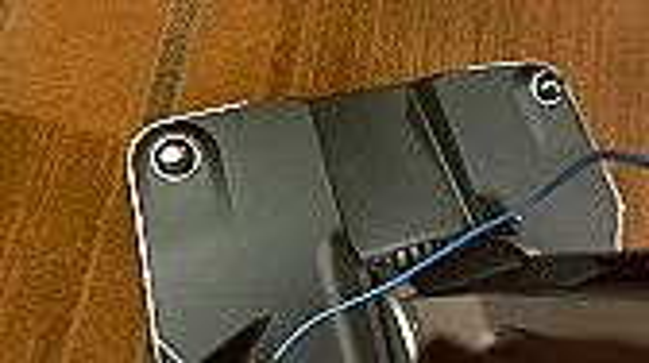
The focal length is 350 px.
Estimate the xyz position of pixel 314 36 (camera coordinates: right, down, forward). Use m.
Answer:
(-0.021, -0.324, 0.782)

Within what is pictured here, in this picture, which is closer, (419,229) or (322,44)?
(419,229)

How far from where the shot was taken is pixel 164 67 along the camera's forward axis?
27.32 inches

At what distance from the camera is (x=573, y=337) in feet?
0.636

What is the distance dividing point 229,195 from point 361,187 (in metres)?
0.174

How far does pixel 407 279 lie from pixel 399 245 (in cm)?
11.7

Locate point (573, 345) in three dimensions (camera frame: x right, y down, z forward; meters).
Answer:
(0.136, 0.090, 0.191)

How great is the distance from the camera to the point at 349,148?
490 mm

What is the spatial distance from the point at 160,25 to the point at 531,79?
0.686 meters

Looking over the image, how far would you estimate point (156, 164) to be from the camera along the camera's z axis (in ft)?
1.308

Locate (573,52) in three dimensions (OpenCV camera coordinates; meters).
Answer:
(0.672, -0.350, 0.946)

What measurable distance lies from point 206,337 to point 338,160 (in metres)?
0.267

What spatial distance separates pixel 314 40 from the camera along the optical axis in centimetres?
78.2

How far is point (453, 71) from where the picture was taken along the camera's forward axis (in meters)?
0.525

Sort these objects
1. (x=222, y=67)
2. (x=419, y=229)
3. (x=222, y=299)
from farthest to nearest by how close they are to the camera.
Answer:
(x=222, y=67) → (x=419, y=229) → (x=222, y=299)

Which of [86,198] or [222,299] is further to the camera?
[86,198]

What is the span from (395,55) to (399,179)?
44.7cm

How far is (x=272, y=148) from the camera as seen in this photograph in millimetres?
432

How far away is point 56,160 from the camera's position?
0.633m

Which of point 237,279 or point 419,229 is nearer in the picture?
point 237,279

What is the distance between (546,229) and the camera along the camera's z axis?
0.494 meters

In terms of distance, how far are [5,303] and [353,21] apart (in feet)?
2.679

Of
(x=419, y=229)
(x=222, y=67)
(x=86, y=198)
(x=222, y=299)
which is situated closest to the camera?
(x=222, y=299)
